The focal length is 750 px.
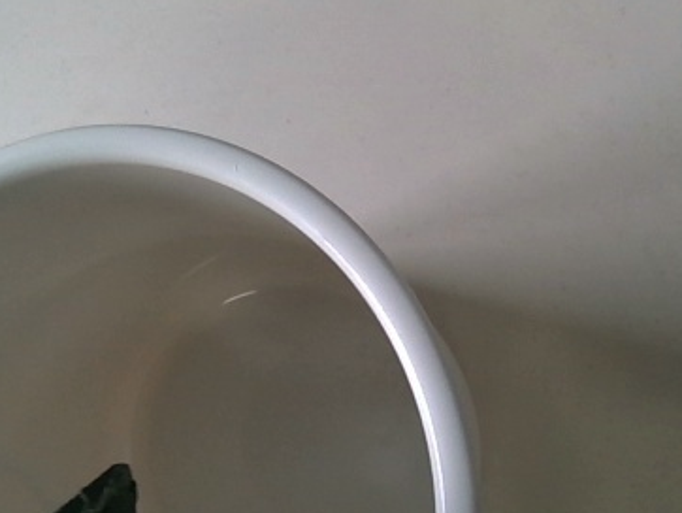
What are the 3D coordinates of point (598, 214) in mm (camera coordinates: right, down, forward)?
(56, -9, 164)

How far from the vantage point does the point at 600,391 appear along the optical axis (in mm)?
156

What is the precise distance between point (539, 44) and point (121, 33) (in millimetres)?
106

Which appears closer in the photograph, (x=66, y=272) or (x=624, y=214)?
(x=66, y=272)

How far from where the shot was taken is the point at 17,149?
9.6cm

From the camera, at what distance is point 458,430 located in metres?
0.078

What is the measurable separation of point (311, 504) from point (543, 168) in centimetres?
9.0

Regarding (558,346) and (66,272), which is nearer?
(66,272)

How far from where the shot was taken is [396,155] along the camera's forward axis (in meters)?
0.177

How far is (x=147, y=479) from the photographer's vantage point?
17.1cm

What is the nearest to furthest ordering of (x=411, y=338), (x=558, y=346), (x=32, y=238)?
(x=411, y=338)
(x=32, y=238)
(x=558, y=346)

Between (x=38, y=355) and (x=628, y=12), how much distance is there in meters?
0.143

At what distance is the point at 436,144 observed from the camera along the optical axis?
17.5 cm

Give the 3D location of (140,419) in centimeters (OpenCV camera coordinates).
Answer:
(-4.7, 3.8, 17.4)

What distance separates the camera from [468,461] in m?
0.078

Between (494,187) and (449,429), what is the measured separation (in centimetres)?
10.0

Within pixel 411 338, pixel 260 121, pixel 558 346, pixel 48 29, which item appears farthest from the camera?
pixel 48 29

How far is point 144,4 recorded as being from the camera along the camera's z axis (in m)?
0.201

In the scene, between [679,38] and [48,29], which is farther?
[48,29]

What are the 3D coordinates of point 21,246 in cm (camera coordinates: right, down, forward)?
(-4.8, -0.1, 11.3)

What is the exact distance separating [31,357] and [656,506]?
125 millimetres

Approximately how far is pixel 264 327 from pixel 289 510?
42 mm

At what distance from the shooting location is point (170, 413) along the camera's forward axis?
174mm
